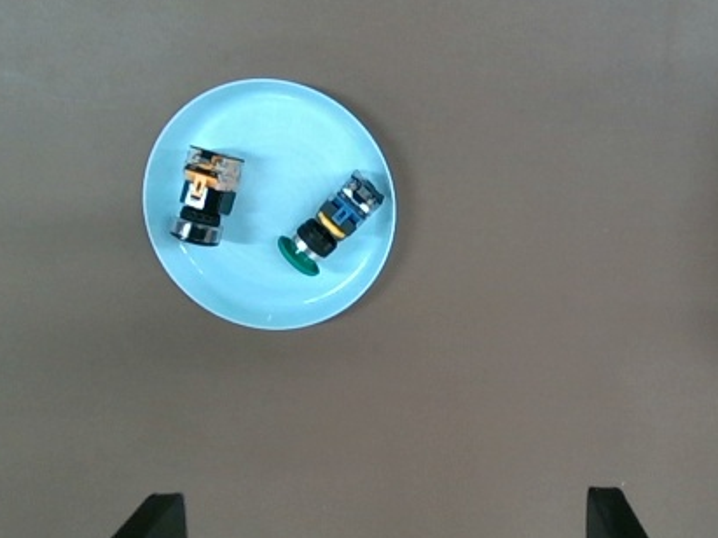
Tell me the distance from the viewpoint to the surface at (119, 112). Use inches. ~20.4 inches
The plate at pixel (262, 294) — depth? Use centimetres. ~53.5 centimetres
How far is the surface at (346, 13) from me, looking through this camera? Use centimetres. ~47.6 centimetres
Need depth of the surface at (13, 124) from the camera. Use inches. ~20.9 inches
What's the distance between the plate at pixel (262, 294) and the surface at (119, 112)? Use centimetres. ~17.1 centimetres
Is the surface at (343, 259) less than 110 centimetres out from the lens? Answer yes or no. Yes
